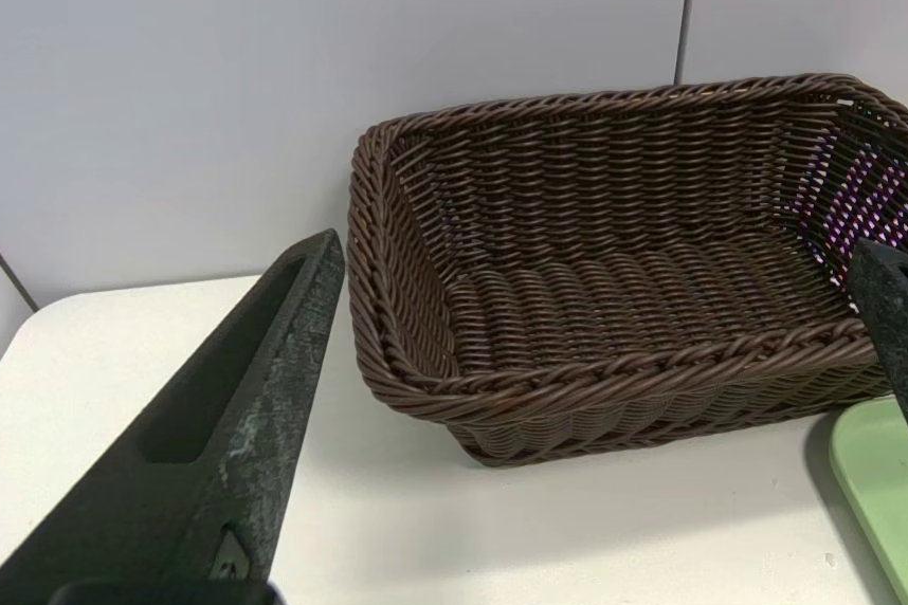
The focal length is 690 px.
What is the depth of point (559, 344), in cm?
37.4
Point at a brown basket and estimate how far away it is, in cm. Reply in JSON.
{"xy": [605, 236], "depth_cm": 42.4}
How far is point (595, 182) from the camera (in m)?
0.402
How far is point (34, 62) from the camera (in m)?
0.334
